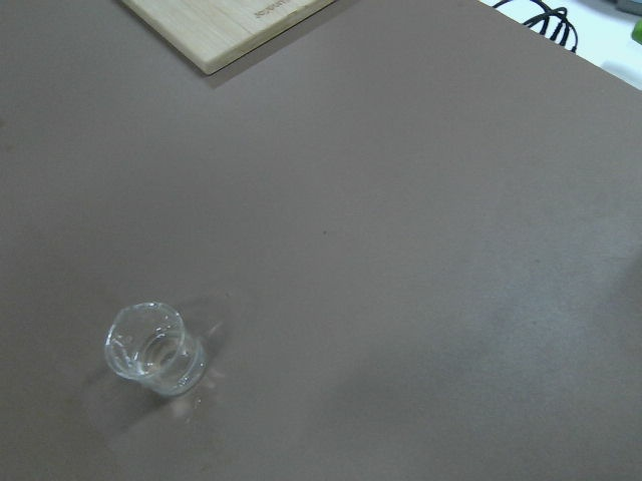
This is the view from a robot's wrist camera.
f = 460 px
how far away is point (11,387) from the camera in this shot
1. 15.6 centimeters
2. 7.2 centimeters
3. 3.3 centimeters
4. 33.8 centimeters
4
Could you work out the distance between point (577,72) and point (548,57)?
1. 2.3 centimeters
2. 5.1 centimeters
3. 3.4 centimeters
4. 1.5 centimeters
3
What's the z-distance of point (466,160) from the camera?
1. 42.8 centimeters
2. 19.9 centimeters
1
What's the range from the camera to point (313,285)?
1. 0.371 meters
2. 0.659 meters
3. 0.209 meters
1
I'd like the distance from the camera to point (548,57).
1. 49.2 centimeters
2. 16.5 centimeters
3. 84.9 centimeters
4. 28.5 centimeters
1
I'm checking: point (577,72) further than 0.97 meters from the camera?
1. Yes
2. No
2
